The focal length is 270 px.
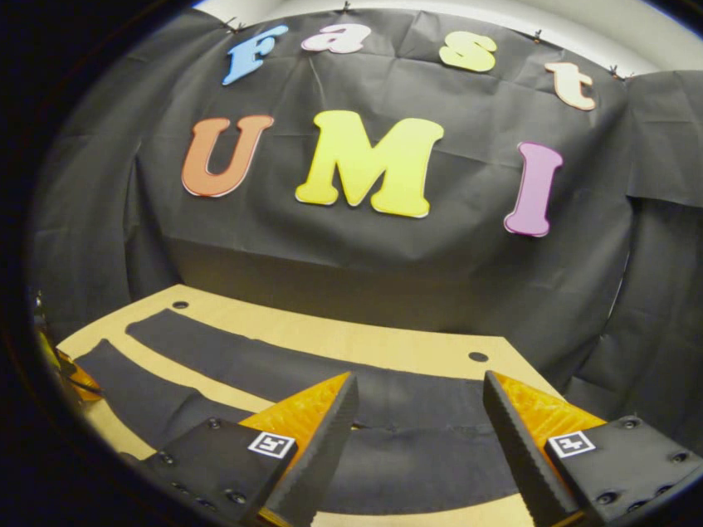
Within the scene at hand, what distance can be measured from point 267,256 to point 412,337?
49.0 centimetres

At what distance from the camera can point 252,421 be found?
9.0cm

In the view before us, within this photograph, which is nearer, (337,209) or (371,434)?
(371,434)

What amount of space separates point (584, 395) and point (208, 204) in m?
1.57

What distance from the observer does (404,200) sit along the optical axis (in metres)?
0.69

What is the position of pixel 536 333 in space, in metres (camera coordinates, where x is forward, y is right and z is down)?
(0.712, 0.606, 0.269)

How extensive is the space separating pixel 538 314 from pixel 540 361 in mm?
216

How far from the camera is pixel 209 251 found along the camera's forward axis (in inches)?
30.85

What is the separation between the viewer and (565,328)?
687mm

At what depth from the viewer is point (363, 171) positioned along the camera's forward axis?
0.69 metres

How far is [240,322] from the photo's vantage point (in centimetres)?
69.2

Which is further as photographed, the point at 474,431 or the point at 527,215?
the point at 527,215

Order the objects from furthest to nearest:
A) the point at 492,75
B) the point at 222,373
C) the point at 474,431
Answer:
the point at 492,75
the point at 222,373
the point at 474,431

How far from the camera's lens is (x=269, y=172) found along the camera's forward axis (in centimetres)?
72.8

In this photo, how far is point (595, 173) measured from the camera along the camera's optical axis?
58.9 centimetres

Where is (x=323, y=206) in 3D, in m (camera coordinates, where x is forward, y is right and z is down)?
(0.723, -0.083, -0.176)

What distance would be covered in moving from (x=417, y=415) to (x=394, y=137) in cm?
74.0
